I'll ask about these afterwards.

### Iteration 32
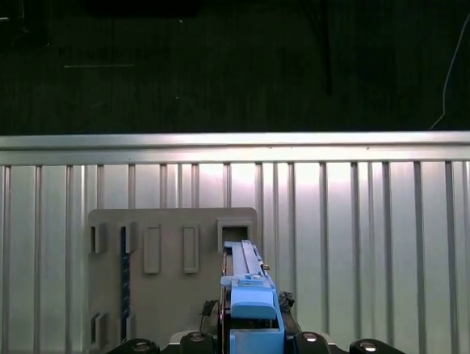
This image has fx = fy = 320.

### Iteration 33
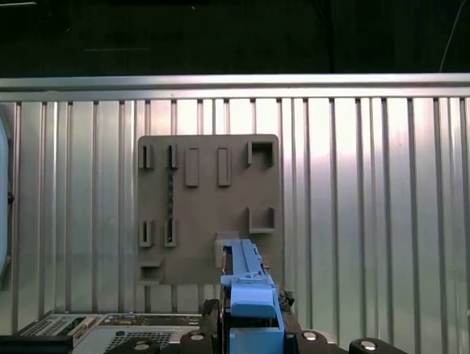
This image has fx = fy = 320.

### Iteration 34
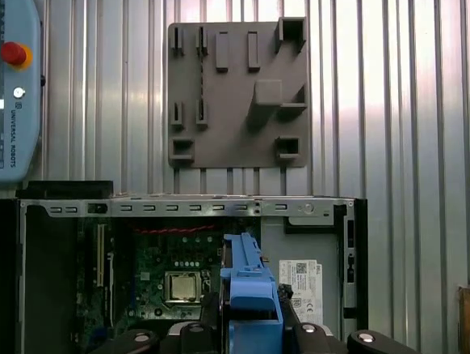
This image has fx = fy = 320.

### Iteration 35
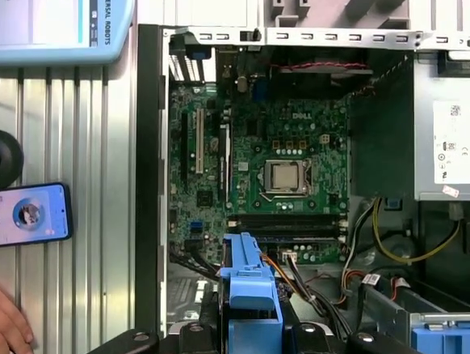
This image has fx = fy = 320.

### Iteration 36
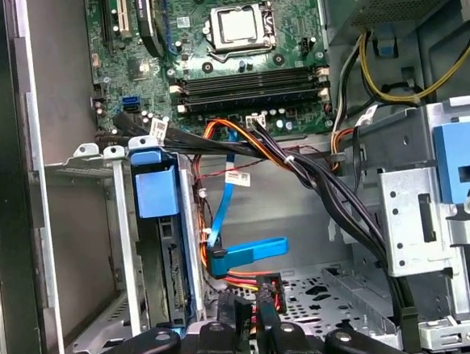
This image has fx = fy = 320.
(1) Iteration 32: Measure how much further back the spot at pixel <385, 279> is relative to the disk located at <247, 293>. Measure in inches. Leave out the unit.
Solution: 10.1
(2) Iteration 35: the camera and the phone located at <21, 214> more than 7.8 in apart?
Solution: yep
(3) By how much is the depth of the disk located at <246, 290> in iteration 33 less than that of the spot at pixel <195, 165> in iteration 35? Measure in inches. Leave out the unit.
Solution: 11.5
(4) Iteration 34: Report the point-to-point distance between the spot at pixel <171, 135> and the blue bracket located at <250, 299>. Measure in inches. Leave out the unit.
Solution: 14.5
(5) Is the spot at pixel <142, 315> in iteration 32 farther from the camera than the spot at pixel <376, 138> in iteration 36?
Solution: yep
